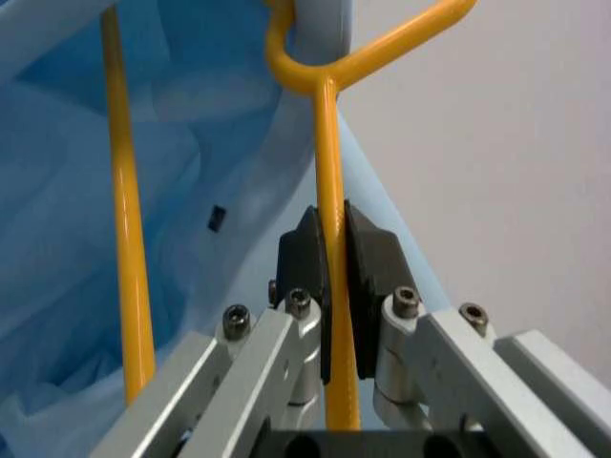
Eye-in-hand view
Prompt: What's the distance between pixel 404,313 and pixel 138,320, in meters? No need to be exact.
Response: approximately 0.10 m

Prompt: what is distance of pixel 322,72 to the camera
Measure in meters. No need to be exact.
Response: approximately 0.14 m

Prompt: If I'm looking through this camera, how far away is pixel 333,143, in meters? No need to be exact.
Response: approximately 0.14 m

